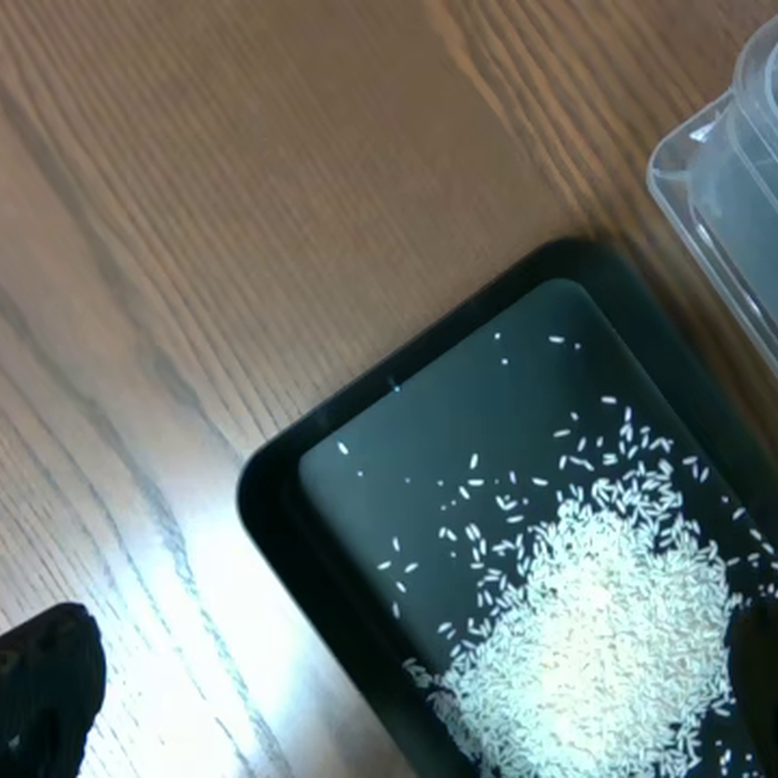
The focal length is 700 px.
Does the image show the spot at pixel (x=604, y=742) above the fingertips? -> No.
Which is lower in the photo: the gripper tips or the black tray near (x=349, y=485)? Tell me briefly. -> In the photo, the gripper tips appear lower than the black tray near (x=349, y=485).
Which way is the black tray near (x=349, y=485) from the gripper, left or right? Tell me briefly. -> Left, no doubt.
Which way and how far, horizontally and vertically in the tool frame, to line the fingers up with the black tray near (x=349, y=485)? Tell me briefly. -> You'd move 2.7 cm left and 11.0 cm down.
